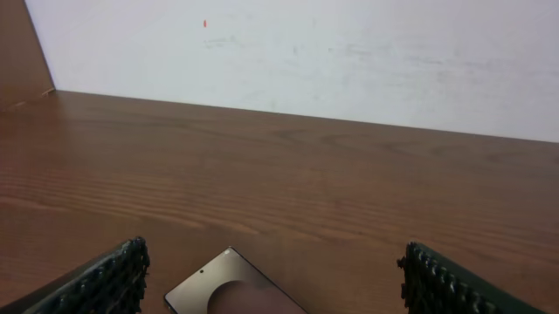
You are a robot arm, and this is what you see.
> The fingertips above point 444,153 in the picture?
No.
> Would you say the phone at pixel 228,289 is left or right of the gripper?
Left.
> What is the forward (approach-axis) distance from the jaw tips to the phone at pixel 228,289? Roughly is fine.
10 cm.
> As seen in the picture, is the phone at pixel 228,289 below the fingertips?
Yes.
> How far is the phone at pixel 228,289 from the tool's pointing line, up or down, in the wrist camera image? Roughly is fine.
Down by 14 cm.
